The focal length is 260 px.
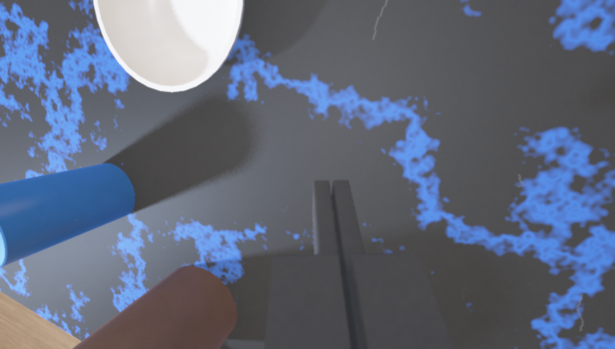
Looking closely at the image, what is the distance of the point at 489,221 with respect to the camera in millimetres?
142

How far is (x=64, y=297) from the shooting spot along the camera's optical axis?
0.919 feet

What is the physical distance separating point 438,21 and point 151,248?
10.12 inches

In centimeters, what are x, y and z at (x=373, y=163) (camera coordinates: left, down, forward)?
(-3.9, -0.7, 15.2)

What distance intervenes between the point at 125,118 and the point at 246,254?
0.450 feet

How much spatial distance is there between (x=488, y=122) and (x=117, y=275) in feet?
1.034

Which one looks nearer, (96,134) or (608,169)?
(608,169)

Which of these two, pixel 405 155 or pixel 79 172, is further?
pixel 79 172

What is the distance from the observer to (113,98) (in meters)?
0.196

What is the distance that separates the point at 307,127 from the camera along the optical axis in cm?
15.8

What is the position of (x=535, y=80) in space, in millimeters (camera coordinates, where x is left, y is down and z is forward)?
(-106, -44, 122)

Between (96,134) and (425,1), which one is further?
(96,134)

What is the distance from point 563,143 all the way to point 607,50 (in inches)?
1.61

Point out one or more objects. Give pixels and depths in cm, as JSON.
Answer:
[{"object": "bowl", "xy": [170, 38], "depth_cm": 16.6}, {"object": "cylinder", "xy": [60, 208], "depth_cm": 16.5}]

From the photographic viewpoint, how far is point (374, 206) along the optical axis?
158mm

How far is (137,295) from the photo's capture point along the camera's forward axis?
0.799 feet

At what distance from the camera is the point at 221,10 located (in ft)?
0.501

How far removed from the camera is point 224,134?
0.176 meters
